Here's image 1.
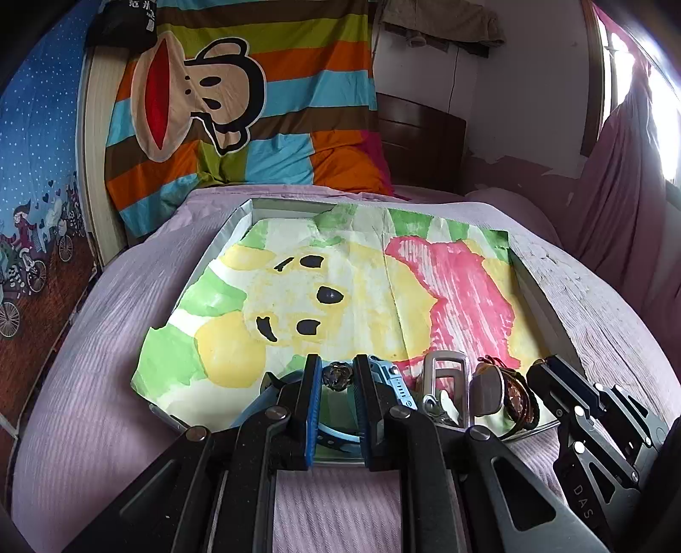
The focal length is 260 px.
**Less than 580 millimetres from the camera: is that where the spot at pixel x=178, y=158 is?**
No

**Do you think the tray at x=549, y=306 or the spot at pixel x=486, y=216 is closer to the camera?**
The tray at x=549, y=306

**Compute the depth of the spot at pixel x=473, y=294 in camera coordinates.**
Approximately 261 millimetres

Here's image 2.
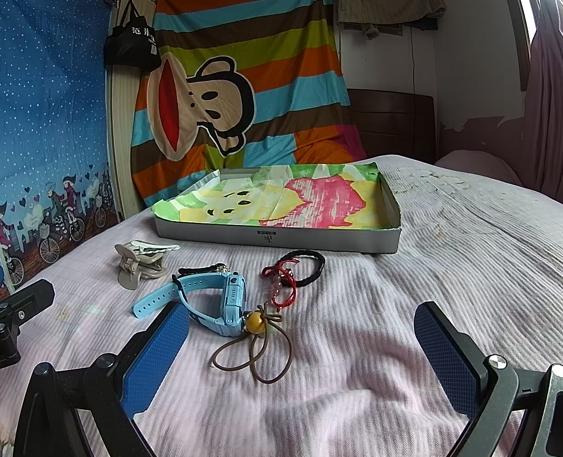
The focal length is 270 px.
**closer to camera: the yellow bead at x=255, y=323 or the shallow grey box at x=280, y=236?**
The yellow bead

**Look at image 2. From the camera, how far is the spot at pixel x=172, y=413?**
Approximately 135 millimetres

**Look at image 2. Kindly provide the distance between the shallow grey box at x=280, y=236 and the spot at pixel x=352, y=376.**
Approximately 191 millimetres

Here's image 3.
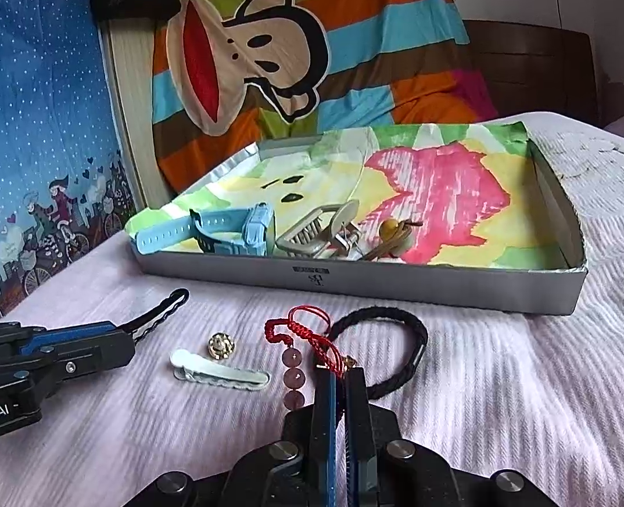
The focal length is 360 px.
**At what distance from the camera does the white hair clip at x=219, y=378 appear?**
Approximately 168 millimetres

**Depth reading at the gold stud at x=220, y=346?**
Approximately 188 millimetres

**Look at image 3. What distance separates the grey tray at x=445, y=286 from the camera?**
Approximately 185 millimetres

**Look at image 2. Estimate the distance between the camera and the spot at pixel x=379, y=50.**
Approximately 1445 millimetres

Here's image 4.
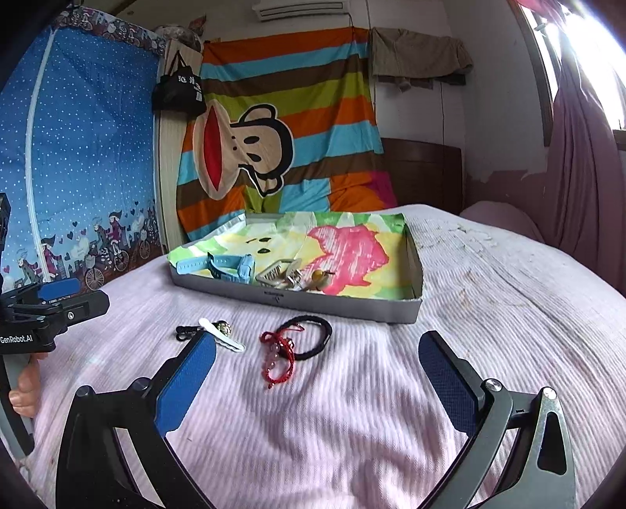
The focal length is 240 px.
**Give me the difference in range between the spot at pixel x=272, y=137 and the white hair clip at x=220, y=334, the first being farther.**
Approximately 1179 millimetres

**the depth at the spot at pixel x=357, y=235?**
Approximately 432 millimetres

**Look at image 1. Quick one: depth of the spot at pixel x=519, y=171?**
Approximately 997 millimetres

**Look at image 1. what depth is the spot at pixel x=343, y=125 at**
Approximately 1044 millimetres

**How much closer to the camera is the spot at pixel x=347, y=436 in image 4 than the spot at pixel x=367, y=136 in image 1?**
989 millimetres

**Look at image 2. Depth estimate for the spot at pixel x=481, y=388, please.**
Approximately 49 millimetres

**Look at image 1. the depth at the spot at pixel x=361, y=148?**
Approximately 1094 millimetres

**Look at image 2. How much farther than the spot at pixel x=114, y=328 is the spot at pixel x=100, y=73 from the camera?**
Approximately 710 millimetres

